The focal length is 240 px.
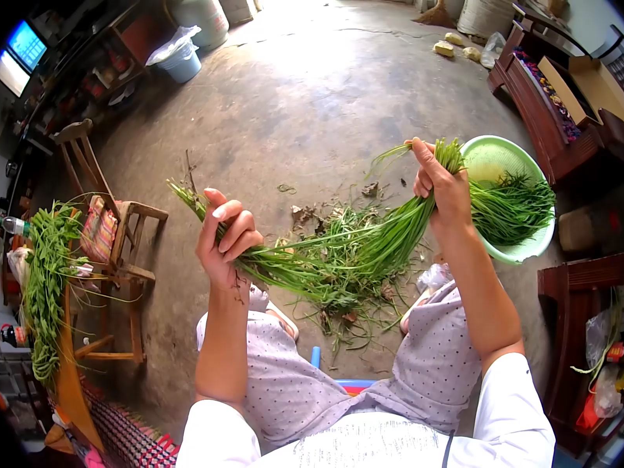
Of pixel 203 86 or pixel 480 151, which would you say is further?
pixel 203 86

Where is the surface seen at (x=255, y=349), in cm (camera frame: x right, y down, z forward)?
(-10.0, 20.2, 38.1)

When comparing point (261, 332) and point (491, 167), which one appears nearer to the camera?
point (261, 332)

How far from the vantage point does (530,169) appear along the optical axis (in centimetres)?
43.2

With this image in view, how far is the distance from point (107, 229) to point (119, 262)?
0.539 ft

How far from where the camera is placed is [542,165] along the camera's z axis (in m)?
0.651

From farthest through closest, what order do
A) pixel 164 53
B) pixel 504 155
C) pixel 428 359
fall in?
pixel 164 53 → pixel 504 155 → pixel 428 359

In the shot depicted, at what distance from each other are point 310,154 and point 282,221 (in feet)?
0.996

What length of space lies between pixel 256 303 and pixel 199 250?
1.215 feet

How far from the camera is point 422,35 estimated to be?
1.028m

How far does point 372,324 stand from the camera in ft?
2.554

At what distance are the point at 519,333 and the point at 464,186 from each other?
245 mm

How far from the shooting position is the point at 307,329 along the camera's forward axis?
2.628ft

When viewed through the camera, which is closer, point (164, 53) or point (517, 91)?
point (517, 91)

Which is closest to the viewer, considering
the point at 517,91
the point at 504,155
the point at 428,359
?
the point at 428,359

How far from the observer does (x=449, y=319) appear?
1.164ft

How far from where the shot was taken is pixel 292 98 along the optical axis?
3.360 ft

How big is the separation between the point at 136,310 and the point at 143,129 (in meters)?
1.119

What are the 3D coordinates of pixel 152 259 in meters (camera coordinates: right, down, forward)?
(-0.769, 0.120, 0.971)

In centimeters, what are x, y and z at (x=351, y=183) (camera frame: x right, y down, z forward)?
(15.0, -19.3, 89.1)

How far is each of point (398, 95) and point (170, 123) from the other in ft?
4.164

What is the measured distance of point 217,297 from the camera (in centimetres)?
29.2

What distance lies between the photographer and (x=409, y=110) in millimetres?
924
